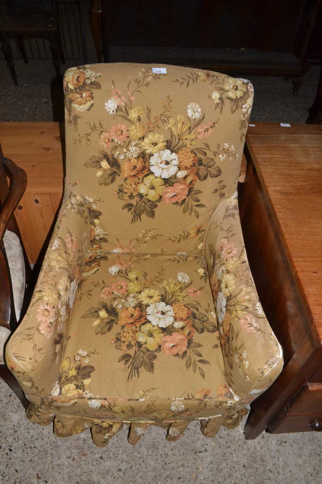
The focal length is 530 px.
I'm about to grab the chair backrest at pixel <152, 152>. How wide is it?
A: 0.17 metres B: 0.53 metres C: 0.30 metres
B: 0.53 metres
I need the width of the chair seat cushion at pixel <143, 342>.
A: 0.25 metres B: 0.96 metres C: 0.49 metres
C: 0.49 metres
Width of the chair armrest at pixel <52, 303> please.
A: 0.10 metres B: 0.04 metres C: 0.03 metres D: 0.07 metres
A: 0.10 metres
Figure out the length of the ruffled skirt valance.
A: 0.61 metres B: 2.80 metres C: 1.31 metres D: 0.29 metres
A: 0.61 metres
